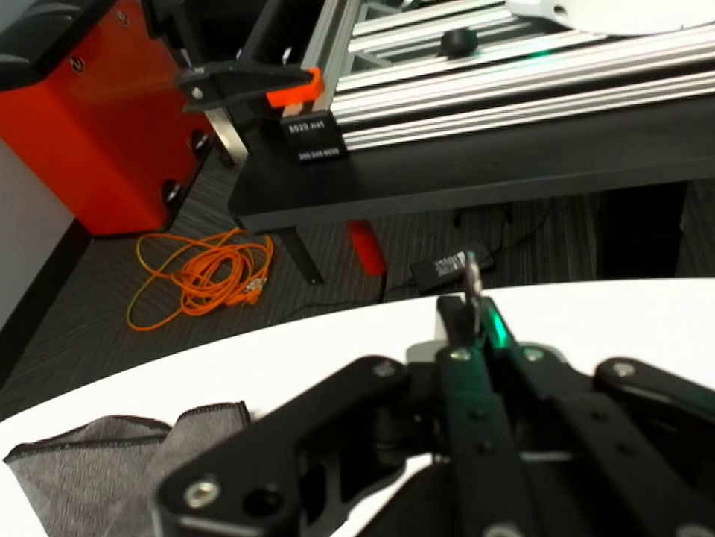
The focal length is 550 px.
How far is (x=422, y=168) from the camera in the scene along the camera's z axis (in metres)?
0.359

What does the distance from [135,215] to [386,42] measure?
5.199ft

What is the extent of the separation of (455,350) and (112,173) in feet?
5.735

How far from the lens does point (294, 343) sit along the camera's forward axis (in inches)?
16.14

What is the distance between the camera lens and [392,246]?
1.529m

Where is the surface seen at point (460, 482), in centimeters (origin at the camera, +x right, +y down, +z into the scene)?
(1.5, 3.1, 7.8)

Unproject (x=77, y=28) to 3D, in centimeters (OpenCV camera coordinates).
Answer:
(-78.3, -67.0, 154.1)

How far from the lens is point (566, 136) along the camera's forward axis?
33.8 centimetres

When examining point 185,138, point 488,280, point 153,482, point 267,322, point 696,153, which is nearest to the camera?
point 696,153

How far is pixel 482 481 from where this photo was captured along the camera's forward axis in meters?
0.079

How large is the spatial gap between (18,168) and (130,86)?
0.418 m

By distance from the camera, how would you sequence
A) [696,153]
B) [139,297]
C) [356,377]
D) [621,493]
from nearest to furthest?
[621,493] → [356,377] → [696,153] → [139,297]

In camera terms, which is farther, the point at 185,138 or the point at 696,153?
the point at 185,138

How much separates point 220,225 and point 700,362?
1.618 m

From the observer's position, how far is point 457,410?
9.9 centimetres

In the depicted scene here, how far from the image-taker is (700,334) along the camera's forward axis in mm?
321

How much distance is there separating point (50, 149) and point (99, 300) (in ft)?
1.546

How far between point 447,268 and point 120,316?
38.74 inches

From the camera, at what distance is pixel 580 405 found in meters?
0.101

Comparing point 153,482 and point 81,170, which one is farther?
point 81,170

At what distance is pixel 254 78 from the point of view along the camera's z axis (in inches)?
15.41

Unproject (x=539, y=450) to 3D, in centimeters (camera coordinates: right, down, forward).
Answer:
(3.6, 3.6, 10.7)

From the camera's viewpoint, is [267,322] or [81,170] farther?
[81,170]
